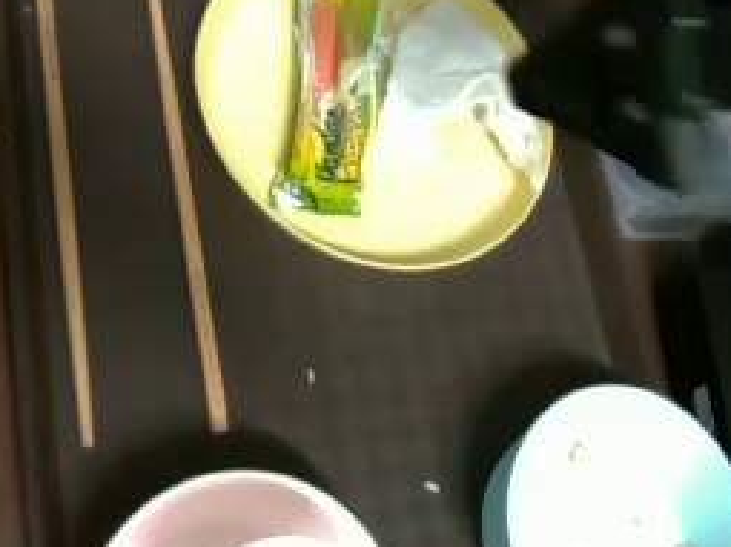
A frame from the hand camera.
Input: distance from the surface at (x=683, y=121) to the round yellow plate at (x=414, y=207)?
Output: About 0.218 metres
Input: Checking: how far is the crumpled white paper at (x=454, y=70) from the surface at (x=560, y=359)?
Output: About 0.156 metres
Input: What's the camera's distance to the round yellow plate at (x=414, y=207)?
Output: About 0.459 metres
